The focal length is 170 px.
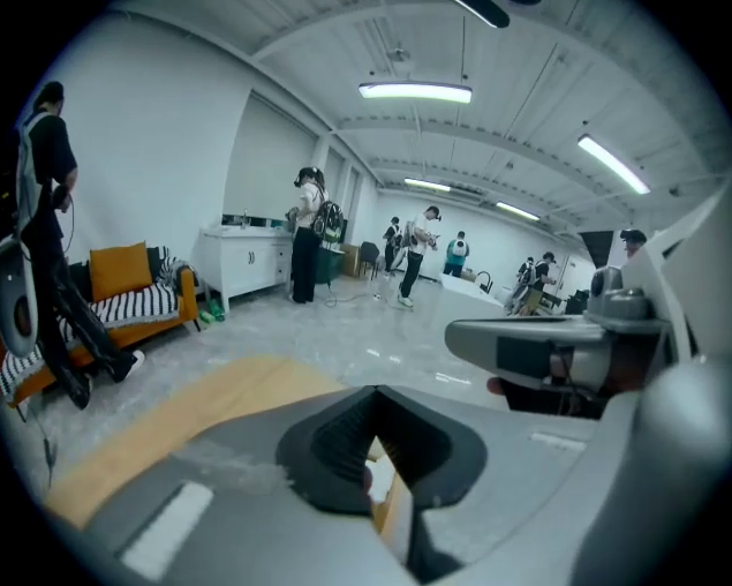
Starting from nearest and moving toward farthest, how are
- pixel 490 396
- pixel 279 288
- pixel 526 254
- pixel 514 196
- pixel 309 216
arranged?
pixel 490 396 < pixel 309 216 < pixel 279 288 < pixel 514 196 < pixel 526 254

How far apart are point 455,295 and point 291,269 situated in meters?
2.098

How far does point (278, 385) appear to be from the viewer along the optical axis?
1.536ft

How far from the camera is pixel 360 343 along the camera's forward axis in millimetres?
1548

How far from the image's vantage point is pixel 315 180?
168.8 centimetres

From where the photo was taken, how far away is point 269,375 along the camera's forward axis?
0.495m

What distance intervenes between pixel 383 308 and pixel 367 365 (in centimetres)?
121.3

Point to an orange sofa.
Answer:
(123, 286)

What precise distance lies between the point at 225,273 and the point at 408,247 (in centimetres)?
243.3

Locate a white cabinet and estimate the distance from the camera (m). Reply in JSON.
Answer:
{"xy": [243, 257], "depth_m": 1.545}

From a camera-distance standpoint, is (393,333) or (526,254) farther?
(526,254)

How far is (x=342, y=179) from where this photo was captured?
3.499m

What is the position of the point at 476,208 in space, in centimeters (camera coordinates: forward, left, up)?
(398.2, -297.6, 232.3)

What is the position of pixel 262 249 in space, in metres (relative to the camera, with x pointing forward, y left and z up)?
(1.734, 1.136, 0.478)

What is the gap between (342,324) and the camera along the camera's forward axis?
179.2 centimetres

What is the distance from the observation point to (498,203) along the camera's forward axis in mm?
3317

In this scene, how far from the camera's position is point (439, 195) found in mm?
4225

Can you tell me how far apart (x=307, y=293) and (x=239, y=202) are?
1.465 metres

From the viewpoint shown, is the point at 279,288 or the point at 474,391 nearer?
the point at 474,391
